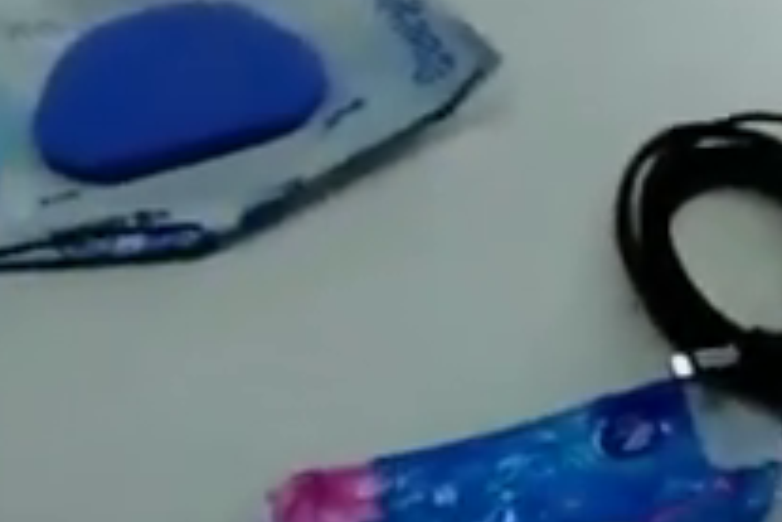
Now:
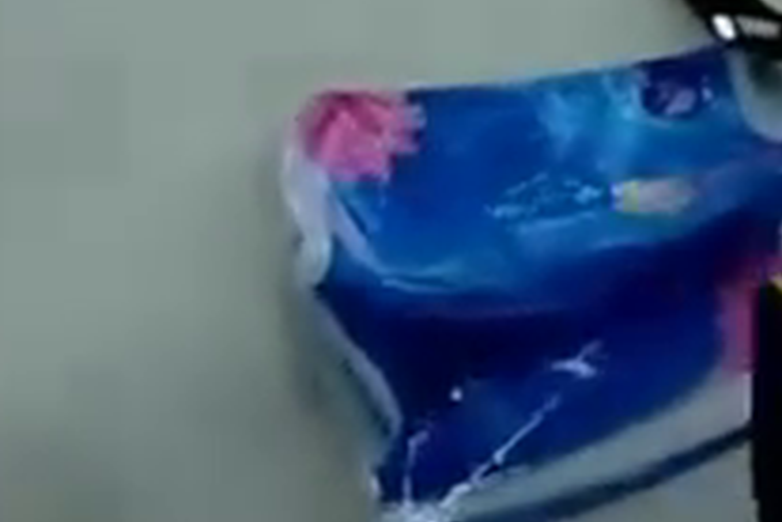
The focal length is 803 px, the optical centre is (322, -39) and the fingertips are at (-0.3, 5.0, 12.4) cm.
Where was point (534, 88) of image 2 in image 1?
[497, 441]
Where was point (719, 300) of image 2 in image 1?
out of view
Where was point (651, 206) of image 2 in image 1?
out of view
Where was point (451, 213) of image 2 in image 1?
out of view
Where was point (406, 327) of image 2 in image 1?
out of view
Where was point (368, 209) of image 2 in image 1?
out of view
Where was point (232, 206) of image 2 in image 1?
out of view
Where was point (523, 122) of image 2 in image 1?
[484, 479]
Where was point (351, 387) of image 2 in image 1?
out of view
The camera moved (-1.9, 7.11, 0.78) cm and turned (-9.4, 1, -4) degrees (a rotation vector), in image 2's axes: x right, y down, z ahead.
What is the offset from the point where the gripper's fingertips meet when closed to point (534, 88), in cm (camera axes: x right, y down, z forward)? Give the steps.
Same point in image 1: (497, 441)
Lens distortion: too large to triangulate
Depth by eye ≈ 20.5 cm
Right of the camera ≈ 5.6 cm
Down from the camera ≈ 3.3 cm
Offset = (right, down, depth) − fingertips = (5.6, 3.3, 20.5) − (-0.3, 5.0, 12.4) = (5.9, -1.7, 8.1) cm
Between the fingers? no
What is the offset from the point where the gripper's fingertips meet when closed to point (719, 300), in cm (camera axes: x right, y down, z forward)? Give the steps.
Same point in image 1: out of view, so can't triangulate
Depth by eye ≈ 16.2 cm
Right of the camera ≈ 9.5 cm
Down from the camera ≈ 8.1 cm
Offset = (right, down, depth) − fingertips = (9.5, 8.1, 16.2) − (-0.3, 5.0, 12.4) = (9.8, 3.1, 3.8) cm
Between the fingers? no
